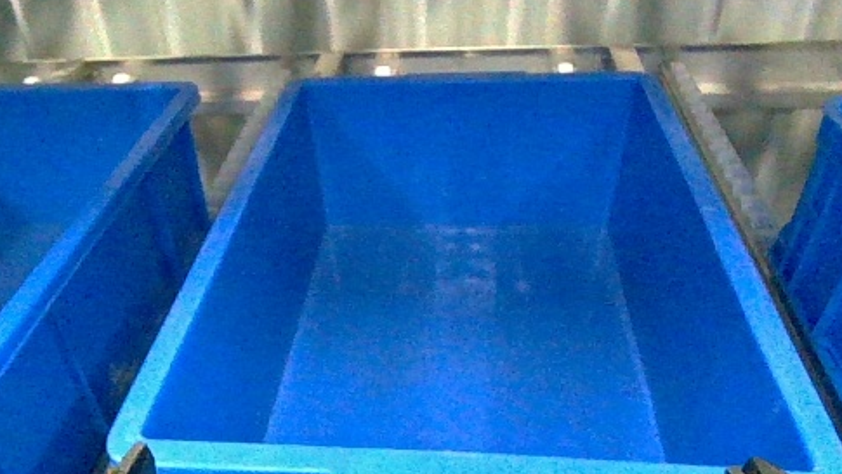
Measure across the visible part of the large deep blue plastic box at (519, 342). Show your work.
Actual span ~ 35.1 cm
Edges: (167, 321), (796, 360)
Apparent span = sqrt((796 - 167)**2 + (360 - 321)**2) = 630 px
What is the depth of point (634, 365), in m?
0.596
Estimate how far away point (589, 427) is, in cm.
54.6
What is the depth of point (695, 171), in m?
0.552
